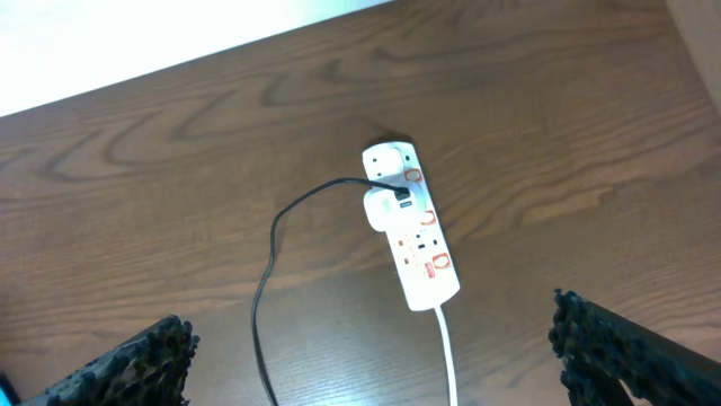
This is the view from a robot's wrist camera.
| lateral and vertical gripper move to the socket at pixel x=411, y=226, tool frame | 6.3 centimetres to the right / 14.0 centimetres down |
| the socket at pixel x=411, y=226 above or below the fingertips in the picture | above |
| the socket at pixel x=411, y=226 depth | 44.2 centimetres |
